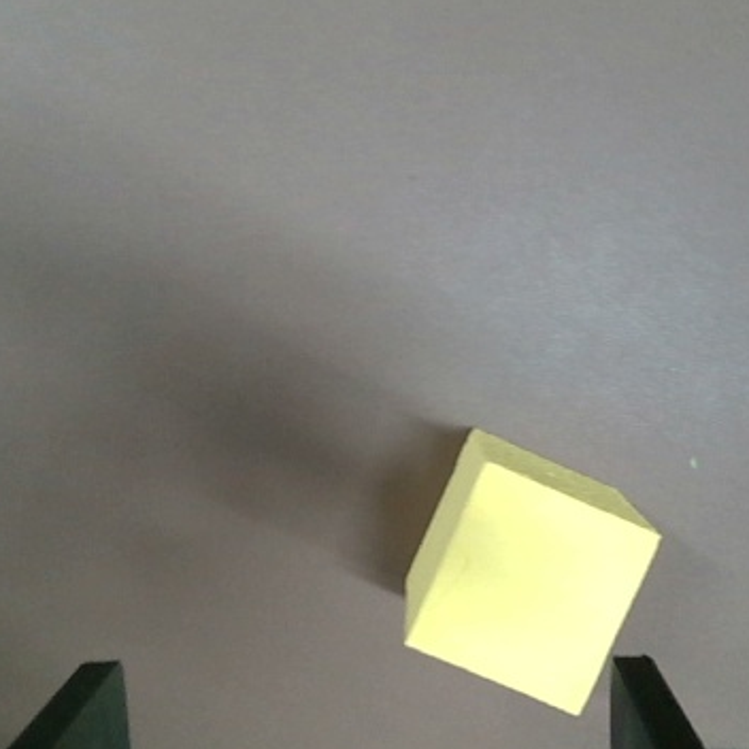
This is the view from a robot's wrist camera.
How big is the gap between the gripper tips and the yellow cube at (535,556)? A rough figure will do.
10 centimetres
